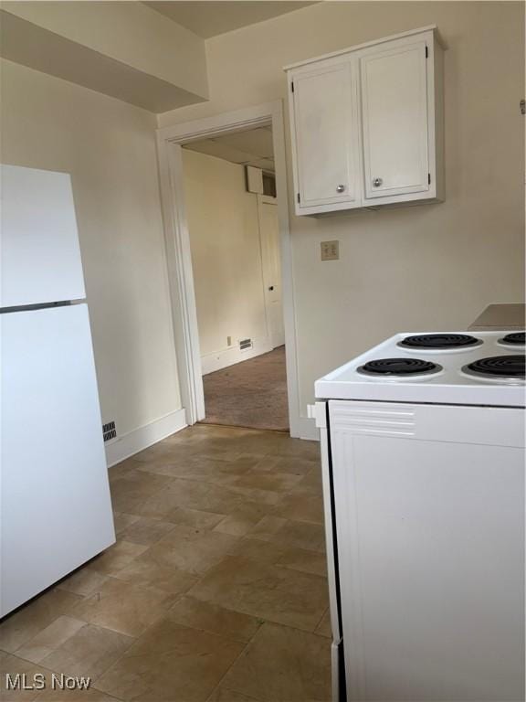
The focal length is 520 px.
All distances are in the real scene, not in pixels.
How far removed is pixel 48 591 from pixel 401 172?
2.47 metres

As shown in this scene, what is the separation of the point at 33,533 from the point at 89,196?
6.65 ft

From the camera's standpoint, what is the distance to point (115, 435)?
10.9 ft

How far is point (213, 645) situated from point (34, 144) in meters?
2.56

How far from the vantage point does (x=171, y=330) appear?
3.85m

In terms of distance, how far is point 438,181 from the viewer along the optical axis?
2727 mm

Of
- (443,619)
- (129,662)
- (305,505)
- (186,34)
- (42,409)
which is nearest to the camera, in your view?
(443,619)

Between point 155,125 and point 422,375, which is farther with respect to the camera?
point 155,125

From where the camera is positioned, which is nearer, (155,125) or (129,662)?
(129,662)

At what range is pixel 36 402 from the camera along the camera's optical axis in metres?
1.87

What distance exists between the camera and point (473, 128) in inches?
107

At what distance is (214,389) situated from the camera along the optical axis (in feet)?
16.9

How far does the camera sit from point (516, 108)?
104 inches

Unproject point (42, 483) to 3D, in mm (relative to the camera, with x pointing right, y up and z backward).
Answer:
(-809, -488, -1907)

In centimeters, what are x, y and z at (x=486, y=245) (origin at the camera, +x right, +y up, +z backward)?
(120, 57, -280)

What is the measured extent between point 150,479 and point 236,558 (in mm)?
1049

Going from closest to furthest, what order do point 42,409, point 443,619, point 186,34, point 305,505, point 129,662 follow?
point 443,619
point 129,662
point 42,409
point 305,505
point 186,34

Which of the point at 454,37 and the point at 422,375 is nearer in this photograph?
the point at 422,375

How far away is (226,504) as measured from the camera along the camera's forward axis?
2633 mm

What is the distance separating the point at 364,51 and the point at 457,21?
0.55 meters

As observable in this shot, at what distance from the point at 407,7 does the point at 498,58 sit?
565 mm

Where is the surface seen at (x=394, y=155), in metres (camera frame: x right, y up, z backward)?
(0.66, 0.98, -2.62)

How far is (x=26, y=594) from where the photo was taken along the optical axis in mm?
1869
